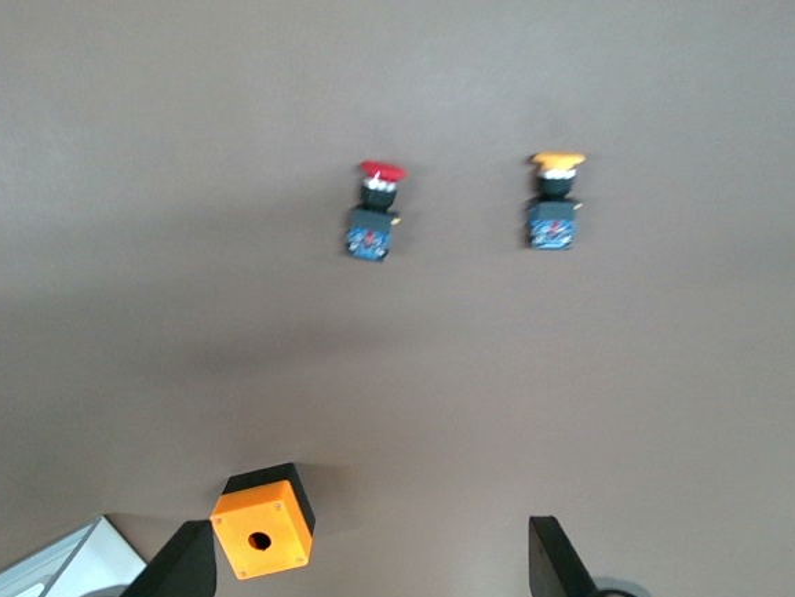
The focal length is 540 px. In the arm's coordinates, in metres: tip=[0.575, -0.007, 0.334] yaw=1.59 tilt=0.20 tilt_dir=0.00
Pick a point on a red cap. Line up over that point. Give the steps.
Red cap: pixel (390, 173)
Where the gripper would land: (391, 282)
Gap right in the image ≈ 0.002 m
Gap up in the image ≈ 0.096 m
Image right, in the arm's axes = (cos(yaw), sin(yaw)) = (cos(1.59), sin(1.59)) = (-0.019, 1.000)
Image up, in the arm's axes = (-sin(yaw), cos(yaw)) = (-1.000, -0.019)
Move = gap right × image right + gap up × image up = 0.002 × (-0.019, 1.000) + 0.096 × (-1.000, -0.019) = (-0.096, 0.000) m
Target = tip + move = (0.575, -0.007) + (-0.096, 0.000) = (0.479, -0.007) m
Length of the move = √((-0.096)² + 0.000²) = 0.096 m
Already lined up (within 0.02 m)? 0.096 ≥ 0.02, so no
